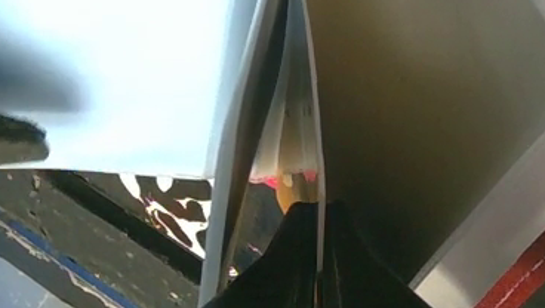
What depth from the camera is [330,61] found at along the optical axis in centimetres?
12.3

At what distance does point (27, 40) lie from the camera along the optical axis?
0.12 metres

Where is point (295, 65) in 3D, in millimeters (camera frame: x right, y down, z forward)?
(5, -17, 127)

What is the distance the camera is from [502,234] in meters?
0.12

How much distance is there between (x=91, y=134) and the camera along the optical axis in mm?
147

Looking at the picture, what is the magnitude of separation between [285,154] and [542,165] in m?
0.06

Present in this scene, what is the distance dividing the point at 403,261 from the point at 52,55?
0.08 metres

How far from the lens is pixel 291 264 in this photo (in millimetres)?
102

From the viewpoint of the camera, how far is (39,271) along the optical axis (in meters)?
0.36

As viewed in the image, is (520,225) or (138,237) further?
(138,237)

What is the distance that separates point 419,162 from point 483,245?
0.02 meters

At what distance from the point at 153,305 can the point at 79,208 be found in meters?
0.06

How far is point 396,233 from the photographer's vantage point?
0.438ft

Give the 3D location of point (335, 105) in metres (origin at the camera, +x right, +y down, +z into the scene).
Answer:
(0.013, -0.010, 0.127)

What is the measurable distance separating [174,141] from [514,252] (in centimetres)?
7.8

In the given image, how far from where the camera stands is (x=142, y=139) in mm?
149

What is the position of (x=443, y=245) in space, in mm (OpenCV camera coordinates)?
(35, 18, 128)

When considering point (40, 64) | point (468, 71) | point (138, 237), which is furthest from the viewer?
point (138, 237)

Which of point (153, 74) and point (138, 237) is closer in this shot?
point (153, 74)

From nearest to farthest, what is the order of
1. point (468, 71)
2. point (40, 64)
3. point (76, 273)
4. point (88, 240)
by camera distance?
1. point (468, 71)
2. point (40, 64)
3. point (88, 240)
4. point (76, 273)

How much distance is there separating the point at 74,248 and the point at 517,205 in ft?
0.82

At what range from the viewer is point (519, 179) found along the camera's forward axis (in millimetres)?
110
